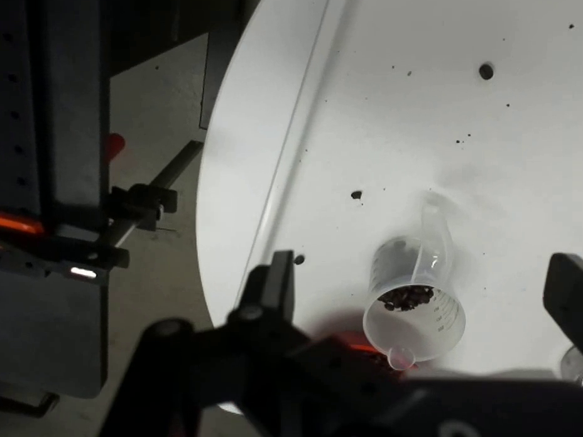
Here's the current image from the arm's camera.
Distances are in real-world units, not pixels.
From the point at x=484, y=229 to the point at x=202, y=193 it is 26.9 centimeters.
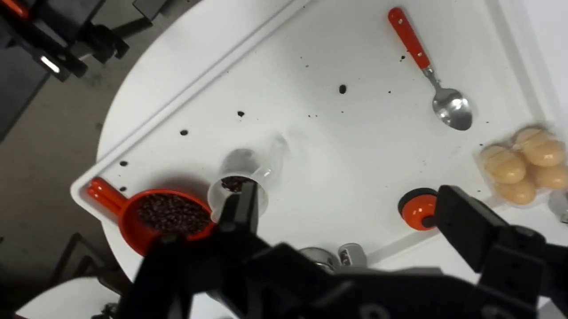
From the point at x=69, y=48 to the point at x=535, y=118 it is 60.9 centimeters.
